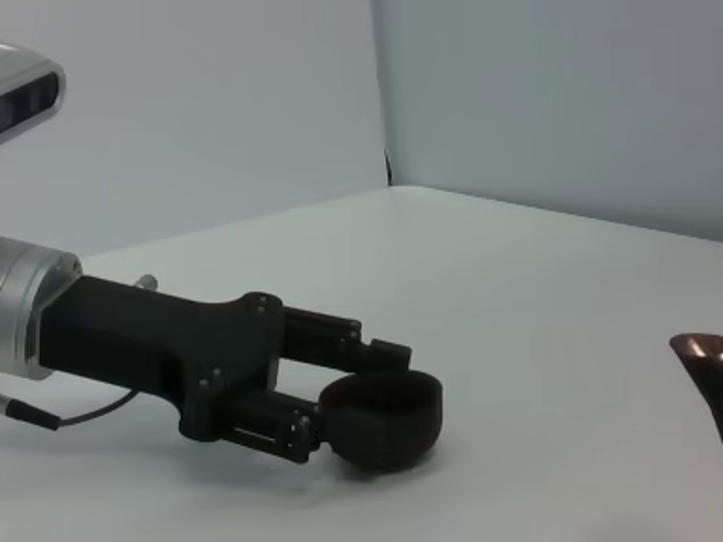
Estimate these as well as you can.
Question: how much further is the point at <226, 96> than the point at <140, 460> from the cam
Roughly is fine.
Answer: around 44 cm

Question: Going by depth from the camera, is the point at <113, 431> the nearer one relative to the teacup near <383, 416>?
Answer: no

Question: what is distance of the point at <57, 288> to the camera
Roughly is fine.
Answer: around 47 cm

Question: Guess how far the point at <377, 234> is from the lens. Roughly is fine.
Answer: around 87 cm

Question: Of the point at <377, 537> and the point at <396, 132>, which one is farther from the camera?
Answer: the point at <396, 132>

Question: How long would a straight line from the point at <226, 96> to the teacup near <383, 416> be? Roughly is fine.
Answer: around 54 cm

